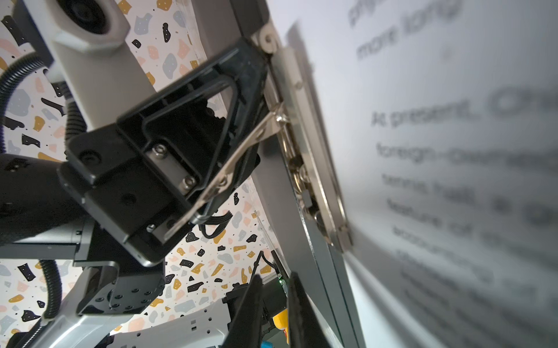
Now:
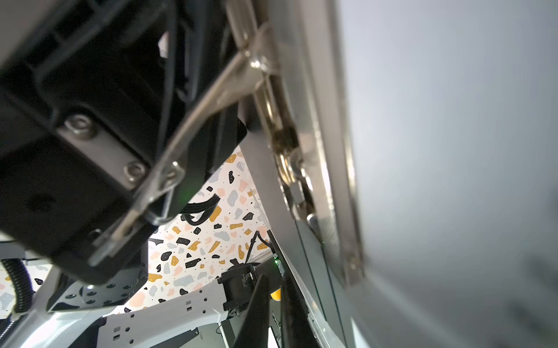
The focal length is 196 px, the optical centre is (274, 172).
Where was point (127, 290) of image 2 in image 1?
[146, 297]
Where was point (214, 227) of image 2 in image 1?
[218, 249]
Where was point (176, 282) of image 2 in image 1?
[177, 307]
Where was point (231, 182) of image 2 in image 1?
[236, 203]
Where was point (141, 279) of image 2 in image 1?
[158, 288]
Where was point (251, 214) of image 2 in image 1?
[255, 236]
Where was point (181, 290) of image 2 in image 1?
[182, 316]
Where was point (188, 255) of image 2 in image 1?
[191, 278]
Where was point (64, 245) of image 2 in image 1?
[132, 231]
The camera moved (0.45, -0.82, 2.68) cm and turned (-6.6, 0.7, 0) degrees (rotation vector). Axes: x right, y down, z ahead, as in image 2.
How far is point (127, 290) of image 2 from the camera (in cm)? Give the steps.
Same point in image 1: (146, 297)
Lens distortion: small, but non-square pixels can throw off triangulation
Estimated depth ≈ 18.3 cm
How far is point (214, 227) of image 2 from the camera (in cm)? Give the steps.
Same point in image 1: (218, 249)
Lens distortion: small
With the camera's turn undone = (218, 249) rotated by (6.6, -0.7, 0) degrees = (218, 224)
Parallax in x = 218 - 214 = 4 px, too small to triangulate
Estimated depth ≈ 72.6 cm
